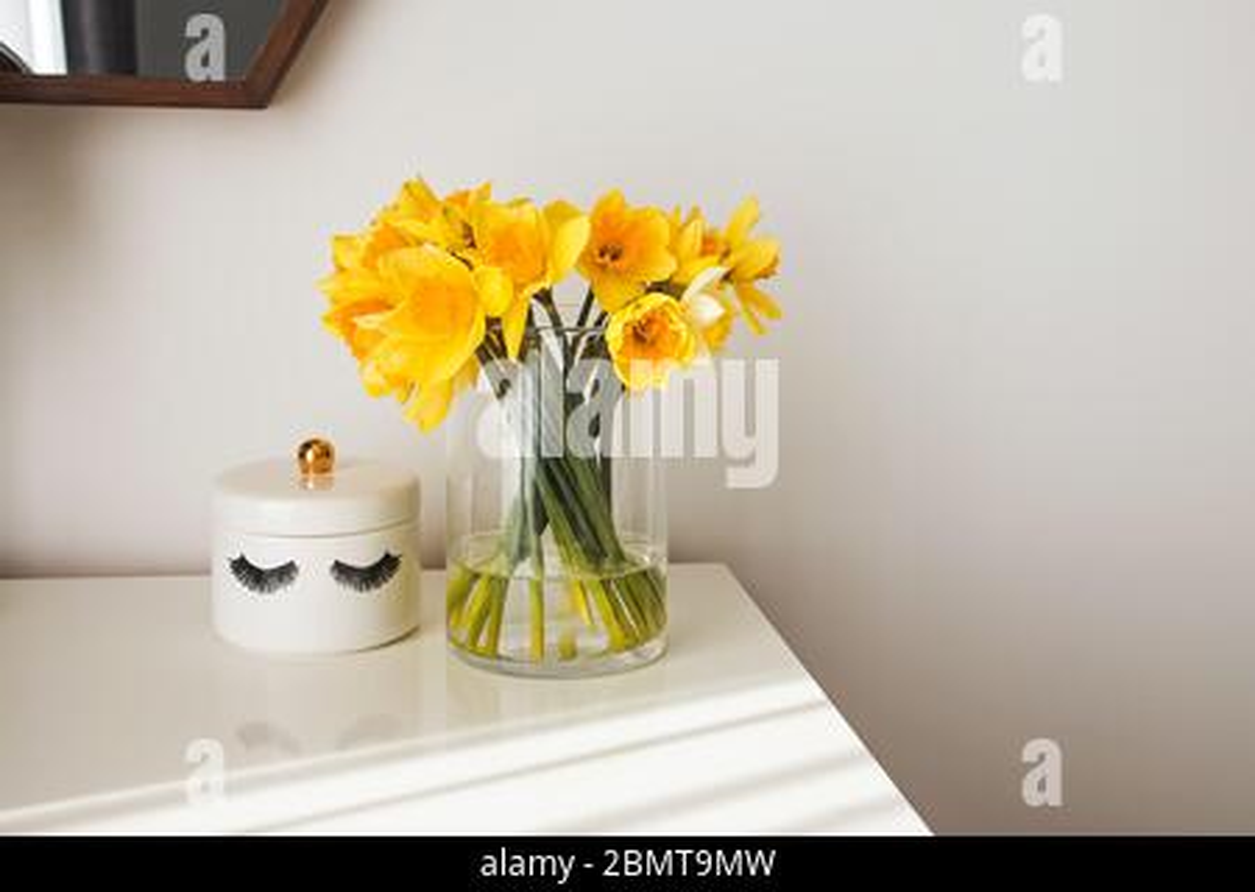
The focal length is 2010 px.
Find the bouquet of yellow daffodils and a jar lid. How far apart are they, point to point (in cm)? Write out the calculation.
Bouquet of yellow daffodils: pixel (503, 316), depth ≈ 106.9 cm
Jar lid: pixel (316, 494), depth ≈ 115.0 cm
Gap in the image plane ≈ 14.8 cm
Depth gap = 115.0 - 106.9 = 8.1 cm
Distance = √(gap in the image plane² + depth gap²) = √(14.8² + 8.1²) = 16.9 cm
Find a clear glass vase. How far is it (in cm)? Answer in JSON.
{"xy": [553, 517], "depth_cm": 112.8}
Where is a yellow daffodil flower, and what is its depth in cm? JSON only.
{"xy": [528, 252], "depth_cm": 107.6}
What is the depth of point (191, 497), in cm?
133.7
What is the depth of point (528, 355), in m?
1.11
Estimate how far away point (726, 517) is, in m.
1.39
